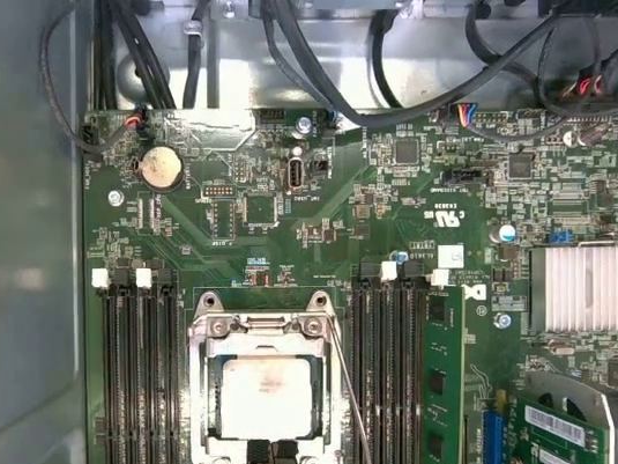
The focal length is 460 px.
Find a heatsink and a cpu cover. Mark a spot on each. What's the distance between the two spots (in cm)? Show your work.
Heatsink: pixel (573, 289), depth ≈ 22.2 cm
Cpu cover: pixel (260, 339), depth ≈ 22.4 cm
Offset in the image plane ≈ 15.5 cm
Depth offset = 22.4 - 22.2 = 0.2 cm
Distance = √(offset in the image plane² + depth offset²) = √(15.5² + 0.2²) = 15.5 cm
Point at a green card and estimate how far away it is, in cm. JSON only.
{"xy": [560, 462], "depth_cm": 18.2}
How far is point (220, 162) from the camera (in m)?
0.229
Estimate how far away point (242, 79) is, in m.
0.243
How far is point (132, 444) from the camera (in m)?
0.229
